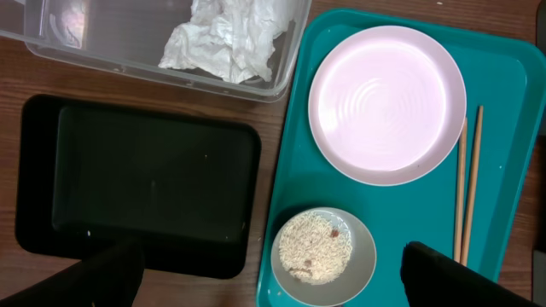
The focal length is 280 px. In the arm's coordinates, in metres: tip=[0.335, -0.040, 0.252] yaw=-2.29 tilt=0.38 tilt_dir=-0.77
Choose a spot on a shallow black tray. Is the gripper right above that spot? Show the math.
Shallow black tray: pixel (137, 174)
Going straight down, the gripper lands at: (269, 165)
Gap right in the image ~ -0.167 m
Gap up in the image ~ -0.013 m
Image right, in the arm's axes = (cos(yaw), sin(yaw)) = (cos(-2.29), sin(-2.29)) = (-0.659, -0.752)
Image up, in the arm's axes = (-sin(yaw), cos(yaw)) = (0.752, -0.659)
Move = gap right * image right + gap up * image up = -0.167 * (-0.659, -0.752) + (-0.013) * (0.752, -0.659) = (0.100, 0.134) m
Goal = tip + move = (0.335, -0.040) + (0.100, 0.134) = (0.435, 0.094) m
Length of the move = sqrt(0.100**2 + 0.134**2) = 0.167 m
Lined up (within 0.02 m)? 0.167 >= 0.02, so no
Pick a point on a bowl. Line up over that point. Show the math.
Bowl: pixel (333, 293)
Going straight down, the gripper lands at: (269, 165)
Gap right in the image ~ 0.078 m
Gap up in the image ~ -0.153 m
Image right, in the arm's axes = (cos(yaw), sin(yaw)) = (cos(-2.29), sin(-2.29)) = (-0.659, -0.752)
Image up, in the arm's axes = (-sin(yaw), cos(yaw)) = (0.752, -0.659)
Move = gap right * image right + gap up * image up = 0.078 * (-0.659, -0.752) + (-0.153) * (0.752, -0.659) = (-0.166, 0.042) m
Goal = tip + move = (0.335, -0.040) + (-0.166, 0.042) = (0.169, 0.002) m
Length of the move = sqrt((-0.166)**2 + 0.042**2) = 0.171 m
Lined up before moving (within 0.02 m)? 0.171 >= 0.02, so no
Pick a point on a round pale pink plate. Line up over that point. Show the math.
Round pale pink plate: pixel (387, 95)
Going straight down, the gripper lands at: (269, 165)
Gap right in the image ~ 0.143 m
Gap up in the image ~ 0.087 m
Image right, in the arm's axes = (cos(yaw), sin(yaw)) = (cos(-2.29), sin(-2.29)) = (-0.659, -0.752)
Image up, in the arm's axes = (-sin(yaw), cos(yaw)) = (0.752, -0.659)
Move = gap right * image right + gap up * image up = 0.143 * (-0.659, -0.752) + 0.087 * (0.752, -0.659) = (-0.029, -0.165) m
Goal = tip + move = (0.335, -0.040) + (-0.029, -0.165) = (0.306, -0.205) m
Length of the move = sqrt((-0.029)**2 + (-0.165)**2) = 0.168 m
Lined up before moving (within 0.02 m)? 0.168 >= 0.02, so no
